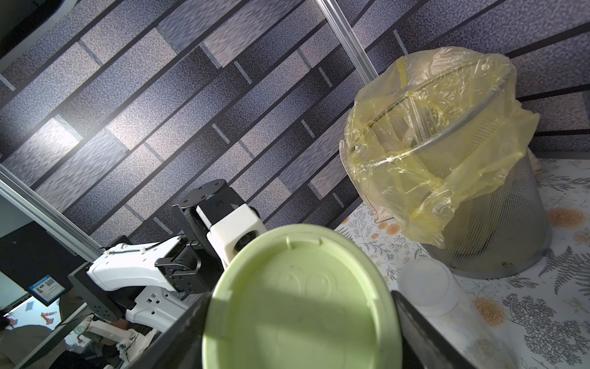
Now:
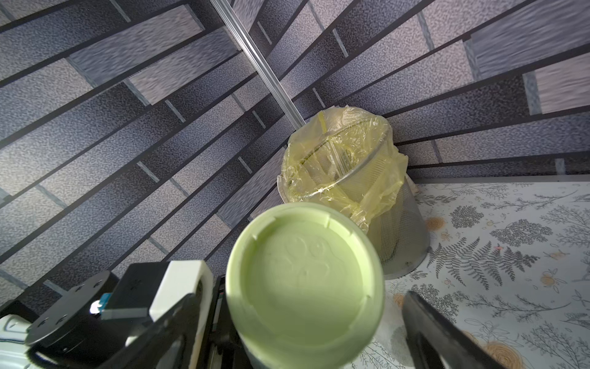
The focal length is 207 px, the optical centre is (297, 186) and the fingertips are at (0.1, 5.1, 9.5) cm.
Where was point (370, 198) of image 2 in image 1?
[462, 174]
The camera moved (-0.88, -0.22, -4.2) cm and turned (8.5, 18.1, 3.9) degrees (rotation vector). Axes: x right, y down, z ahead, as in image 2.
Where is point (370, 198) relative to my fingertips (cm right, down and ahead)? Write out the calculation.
Same point in image 1: (462, 174)
Lens distortion: small
Corrected for the turn = (462, 174) rotated by (-8.5, -18.1, -3.9) degrees = (374, 197)
Parallax in x = 374 - 370 = 4 px, too small to triangulate
Depth by eye ~ 32.4 cm
Right of the camera = (x - centre x) * depth / focal length = (370 - 297) * 32.4 / 207 = 11.4 cm
Down from the camera = (y - centre y) * depth / focal length = (198 - 186) * 32.4 / 207 = 1.9 cm
From the fingertips = (right, down, depth) - fingertips = (11.4, 1.9, 32.4) - (0.1, 5.1, 9.5) = (11.3, -3.2, 22.9) cm
Would the fingertips close on that exact spot? no
